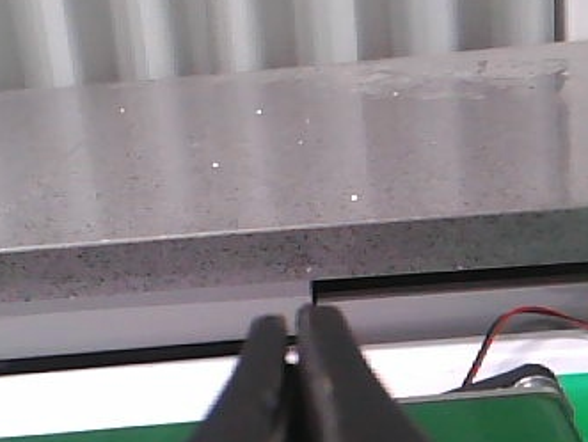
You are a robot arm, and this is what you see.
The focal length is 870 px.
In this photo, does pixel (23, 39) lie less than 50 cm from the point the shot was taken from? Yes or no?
No
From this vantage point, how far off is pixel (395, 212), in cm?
~57.0 cm
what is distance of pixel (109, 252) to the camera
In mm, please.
~572 mm
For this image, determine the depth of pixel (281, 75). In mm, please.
~1054 mm
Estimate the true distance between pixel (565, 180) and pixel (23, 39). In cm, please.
~72.7 cm
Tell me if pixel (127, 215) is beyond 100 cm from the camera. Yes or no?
No
